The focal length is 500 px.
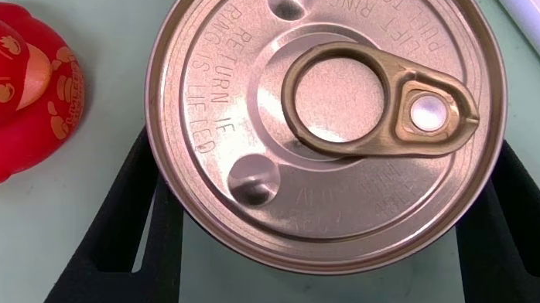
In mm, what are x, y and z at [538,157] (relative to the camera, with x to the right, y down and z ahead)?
(66, 1, 124)

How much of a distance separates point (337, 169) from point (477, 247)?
0.107 ft

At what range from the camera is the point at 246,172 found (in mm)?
95

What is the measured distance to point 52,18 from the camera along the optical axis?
14.1 centimetres

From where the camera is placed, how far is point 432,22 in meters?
0.097

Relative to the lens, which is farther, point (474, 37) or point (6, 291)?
point (6, 291)

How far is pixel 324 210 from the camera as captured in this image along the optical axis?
0.093 m

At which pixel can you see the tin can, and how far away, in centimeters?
[324,93], 9.4 centimeters

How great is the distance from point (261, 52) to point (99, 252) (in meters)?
0.047

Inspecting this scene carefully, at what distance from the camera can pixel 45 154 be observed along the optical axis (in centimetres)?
12.1

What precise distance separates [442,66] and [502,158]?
0.025m

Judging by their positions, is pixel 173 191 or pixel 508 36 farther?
pixel 508 36

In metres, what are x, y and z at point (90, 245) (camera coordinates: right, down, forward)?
(-0.031, 0.016, 0.088)

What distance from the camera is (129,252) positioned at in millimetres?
99

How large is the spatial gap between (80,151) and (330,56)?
0.250ft

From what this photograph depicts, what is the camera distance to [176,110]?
9.7cm

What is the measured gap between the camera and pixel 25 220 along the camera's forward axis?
13.3 centimetres

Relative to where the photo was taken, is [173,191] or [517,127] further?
[517,127]
